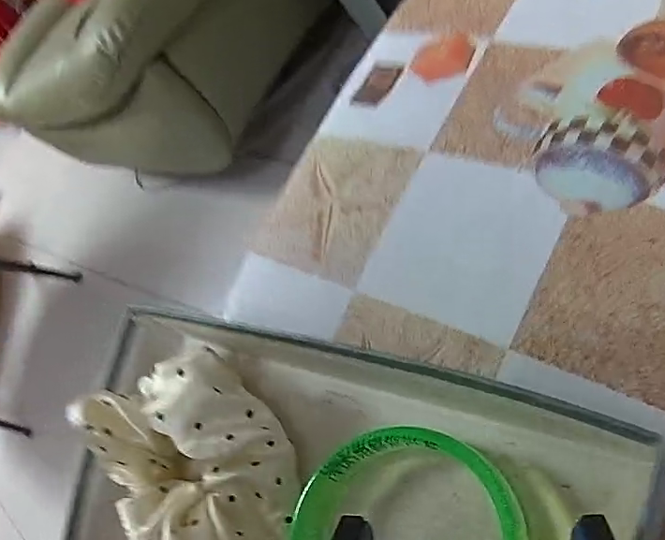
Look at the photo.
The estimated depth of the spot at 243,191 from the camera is 1222 mm.
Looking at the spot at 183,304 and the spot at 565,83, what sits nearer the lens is the spot at 565,83.
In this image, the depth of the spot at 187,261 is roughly 1238 mm.
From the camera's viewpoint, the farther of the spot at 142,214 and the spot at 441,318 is the spot at 142,214.
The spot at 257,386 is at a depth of 223 mm.
